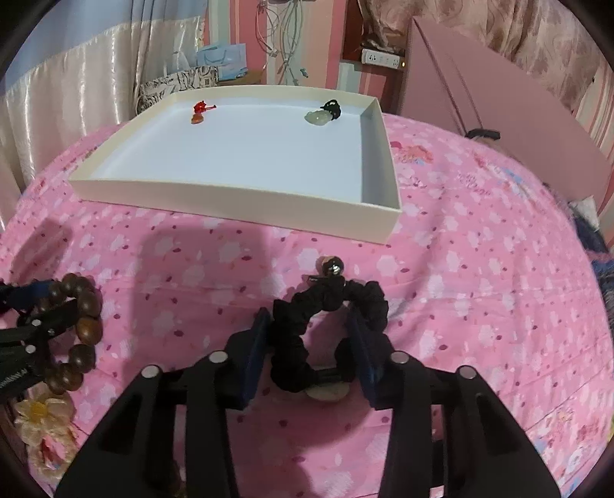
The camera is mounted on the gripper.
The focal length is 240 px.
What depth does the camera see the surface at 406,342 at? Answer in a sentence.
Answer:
The camera is 11.7 centimetres from the surface at 406,342.
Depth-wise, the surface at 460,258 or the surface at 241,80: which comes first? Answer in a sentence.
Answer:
The nearer one is the surface at 460,258.
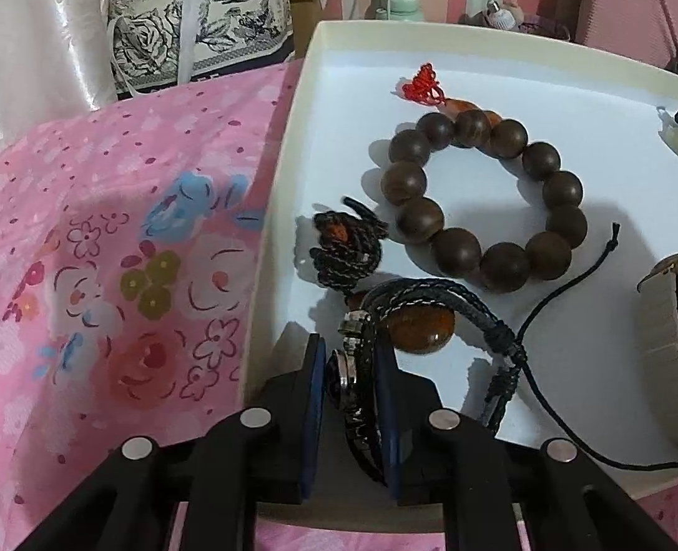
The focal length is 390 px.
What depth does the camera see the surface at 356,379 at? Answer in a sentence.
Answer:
The camera is 11.1 centimetres from the surface at 356,379.
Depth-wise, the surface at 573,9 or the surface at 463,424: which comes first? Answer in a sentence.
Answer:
The nearer one is the surface at 463,424.
